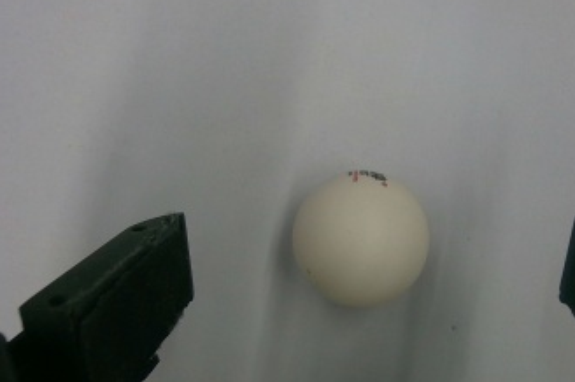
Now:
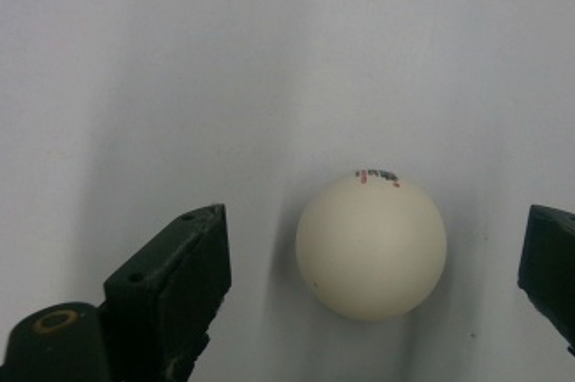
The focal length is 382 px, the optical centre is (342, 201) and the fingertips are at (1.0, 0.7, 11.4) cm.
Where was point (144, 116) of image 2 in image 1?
[151, 116]
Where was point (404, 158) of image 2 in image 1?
[399, 159]
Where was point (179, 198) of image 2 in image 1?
[183, 194]
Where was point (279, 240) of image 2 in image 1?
[279, 232]
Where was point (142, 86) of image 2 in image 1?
[150, 89]
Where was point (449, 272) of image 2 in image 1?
[433, 269]
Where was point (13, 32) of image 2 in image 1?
[25, 35]
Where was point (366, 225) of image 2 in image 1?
[355, 220]
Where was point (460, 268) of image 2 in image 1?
[443, 266]
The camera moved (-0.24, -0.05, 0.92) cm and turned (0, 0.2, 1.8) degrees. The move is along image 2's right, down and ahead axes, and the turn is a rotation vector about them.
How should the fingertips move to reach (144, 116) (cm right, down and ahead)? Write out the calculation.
Same point in image 1: (151, 116)
Lens distortion: small
Corrected for the turn = (151, 116) rotated by (0, -0.2, -1.8) degrees = (147, 122)
Shift in y = 122 - 116 = 6 px, too small to triangulate
Estimated depth ≈ 13.6 cm
Right of the camera = (x - centre x) · depth / focal length = (144 - 342) · 13.6 / 382 = -7.0 cm
Down from the camera = (y - centre y) · depth / focal length = (116 - 201) · 13.6 / 382 = -3.0 cm
Offset = (right, down, depth) - fingertips = (-7.0, -3.0, 13.6) - (1.0, 0.7, 11.4) = (-8.0, -3.7, 2.2) cm
Between the fingers? no
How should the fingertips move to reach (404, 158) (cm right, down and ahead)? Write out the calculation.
Same point in image 1: (399, 159)
Lens distortion: small, but the parallax is too slight for a reliable depth
Estimated depth ≈ 12.9 cm
Right of the camera = (x - centre x) · depth / focal length = (404 - 342) · 12.9 / 382 = 2.1 cm
Down from the camera = (y - centre y) · depth / focal length = (158 - 201) · 12.9 / 382 = -1.5 cm
Offset = (right, down, depth) - fingertips = (2.1, -1.5, 12.9) - (1.0, 0.7, 11.4) = (1.1, -2.2, 1.5) cm
Between the fingers? no
